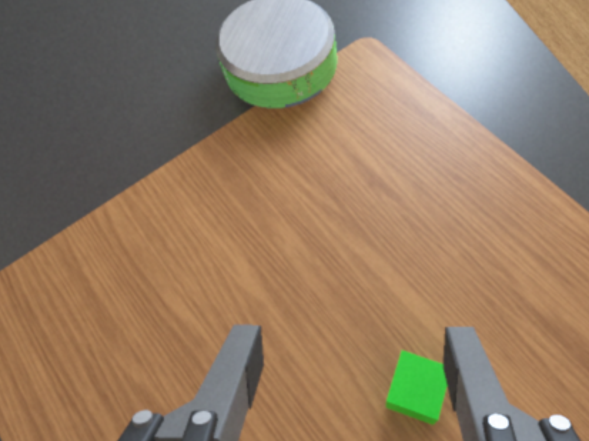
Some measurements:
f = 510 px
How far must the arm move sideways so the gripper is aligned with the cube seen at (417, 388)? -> 0.031m to the right.
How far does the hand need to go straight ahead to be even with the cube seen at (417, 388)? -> Still 0.059m.
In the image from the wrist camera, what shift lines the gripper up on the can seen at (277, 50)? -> 0.056m to the left and 0.089m up, roughly.
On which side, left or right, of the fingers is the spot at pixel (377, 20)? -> The answer is right.
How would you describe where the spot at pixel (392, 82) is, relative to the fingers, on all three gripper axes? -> 0.025m to the right, 0.066m up and 0.238m forward from the fingertips.
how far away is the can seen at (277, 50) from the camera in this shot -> I'd estimate 0.350m.
